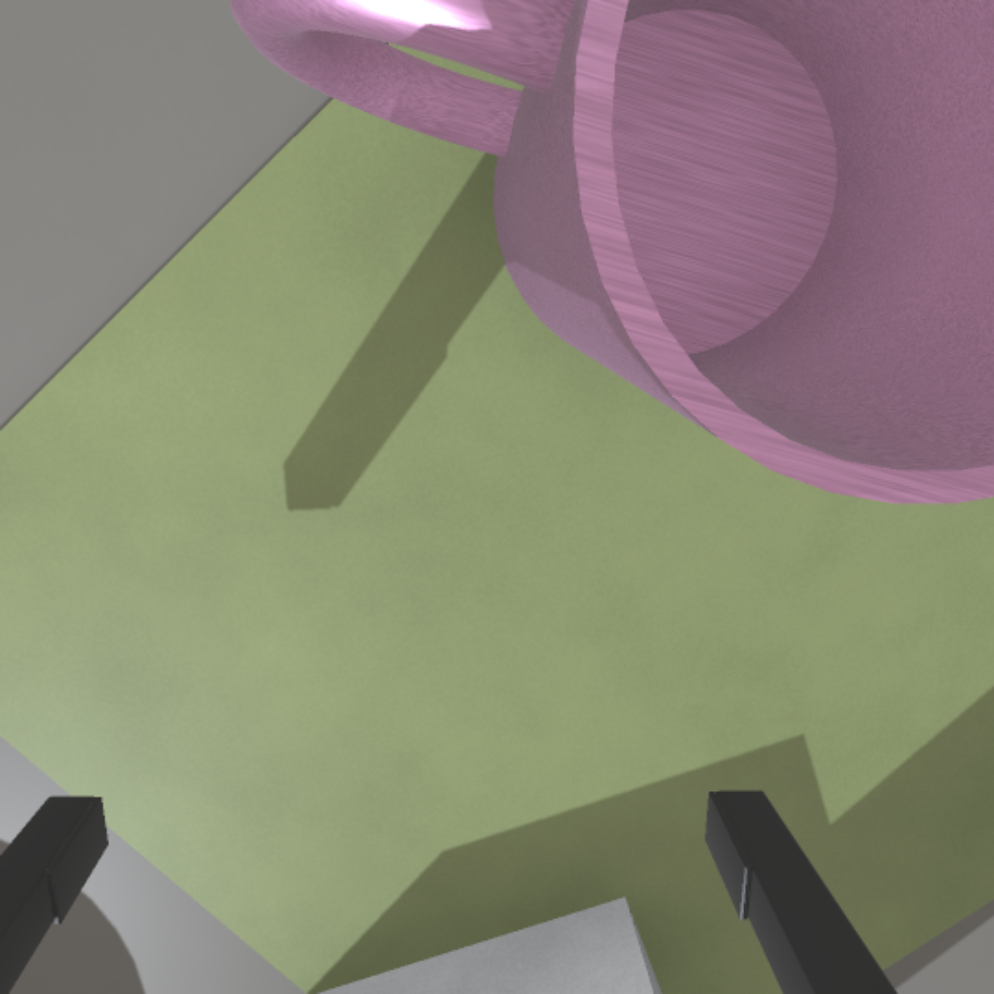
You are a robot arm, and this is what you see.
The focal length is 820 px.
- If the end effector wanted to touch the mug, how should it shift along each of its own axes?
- 69 millimetres to the right, then 105 millimetres up, then 33 millimetres forward
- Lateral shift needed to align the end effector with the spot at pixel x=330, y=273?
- 15 millimetres to the left
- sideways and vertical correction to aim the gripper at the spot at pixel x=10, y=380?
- 80 millimetres to the left, then 74 millimetres up
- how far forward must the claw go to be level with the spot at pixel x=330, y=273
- 35 millimetres
